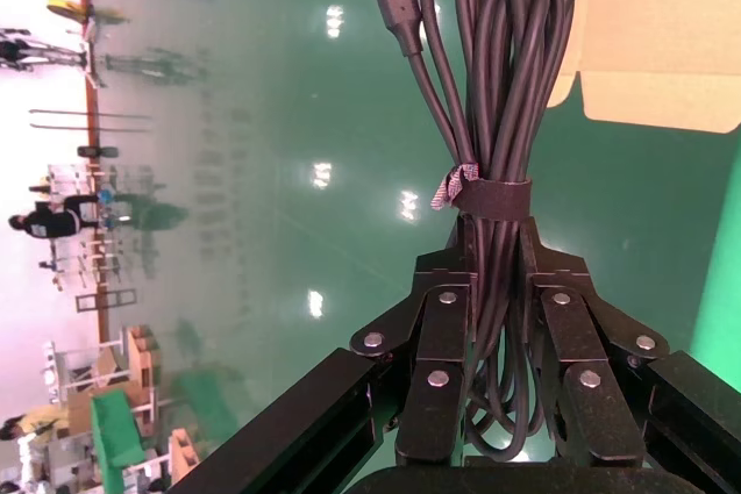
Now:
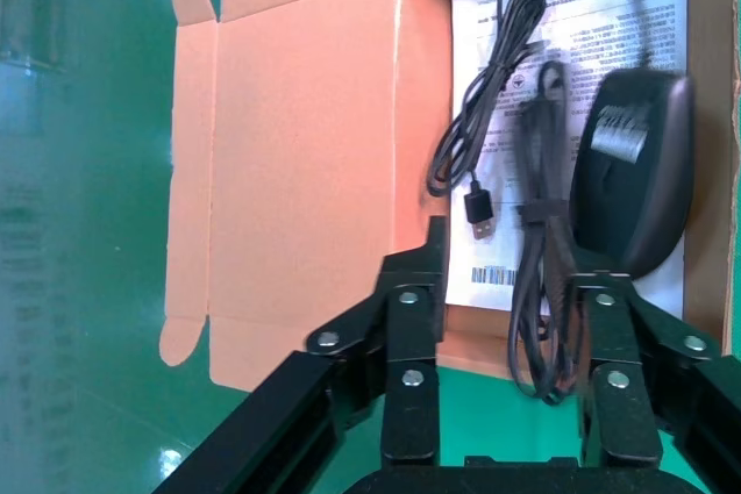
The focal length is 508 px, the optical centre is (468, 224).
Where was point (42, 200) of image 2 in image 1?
[358, 2]
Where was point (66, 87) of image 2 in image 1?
out of view
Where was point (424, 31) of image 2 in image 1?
out of view
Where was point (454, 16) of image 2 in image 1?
out of view
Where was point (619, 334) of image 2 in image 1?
on the gripper
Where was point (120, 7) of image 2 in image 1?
out of view
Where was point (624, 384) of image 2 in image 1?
on the gripper
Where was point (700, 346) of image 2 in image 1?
on the gripper
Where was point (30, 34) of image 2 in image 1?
out of view
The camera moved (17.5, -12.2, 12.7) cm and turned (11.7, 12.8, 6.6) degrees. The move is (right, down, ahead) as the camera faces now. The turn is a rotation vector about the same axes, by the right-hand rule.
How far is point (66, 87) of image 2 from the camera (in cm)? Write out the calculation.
Same point in image 1: out of view, so can't triangulate
Depth ≈ 60.9 cm
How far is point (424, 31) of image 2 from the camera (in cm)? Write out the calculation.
Same point in image 1: out of view, so can't triangulate
Depth ≈ 28.9 cm
